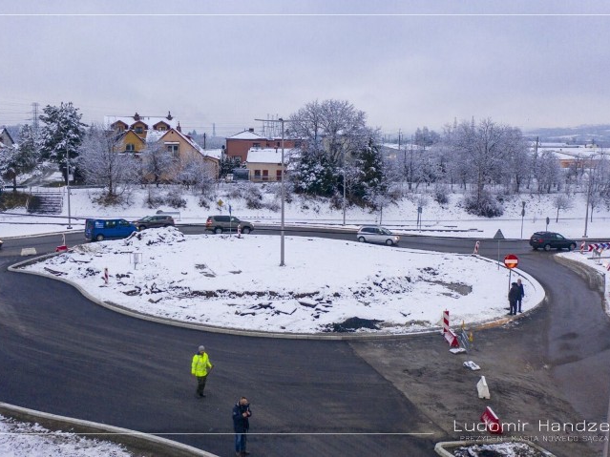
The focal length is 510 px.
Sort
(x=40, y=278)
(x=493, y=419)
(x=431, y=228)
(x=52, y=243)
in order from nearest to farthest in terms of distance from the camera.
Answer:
(x=493, y=419) → (x=40, y=278) → (x=52, y=243) → (x=431, y=228)

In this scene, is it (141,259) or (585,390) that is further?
(141,259)

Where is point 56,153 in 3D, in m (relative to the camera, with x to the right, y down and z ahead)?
(-29.00, -8.81, 58.17)

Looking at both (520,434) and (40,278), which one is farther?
(40,278)

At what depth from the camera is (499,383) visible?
15.0 m

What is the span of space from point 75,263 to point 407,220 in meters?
38.4

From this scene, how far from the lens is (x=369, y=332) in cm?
1884

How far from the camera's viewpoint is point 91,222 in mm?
36246

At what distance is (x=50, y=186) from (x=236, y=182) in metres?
22.0

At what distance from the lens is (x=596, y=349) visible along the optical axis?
59.8 feet

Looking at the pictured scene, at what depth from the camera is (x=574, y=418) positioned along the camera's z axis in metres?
13.1

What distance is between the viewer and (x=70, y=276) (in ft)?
83.9

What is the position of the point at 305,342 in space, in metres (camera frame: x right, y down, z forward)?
(-0.01, 4.03, 17.79)

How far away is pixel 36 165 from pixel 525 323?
59.6m

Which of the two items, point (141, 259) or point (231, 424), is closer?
point (231, 424)

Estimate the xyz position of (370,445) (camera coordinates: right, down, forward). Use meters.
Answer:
(1.48, 4.90, 11.48)

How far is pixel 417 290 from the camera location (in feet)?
81.6

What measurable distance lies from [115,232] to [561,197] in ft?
174

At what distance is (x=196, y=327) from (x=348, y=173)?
143 ft

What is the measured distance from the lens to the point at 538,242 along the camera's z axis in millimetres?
38986

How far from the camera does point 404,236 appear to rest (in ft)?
147

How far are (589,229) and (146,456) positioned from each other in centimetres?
5500

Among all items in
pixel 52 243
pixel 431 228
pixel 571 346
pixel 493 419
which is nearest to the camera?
pixel 493 419
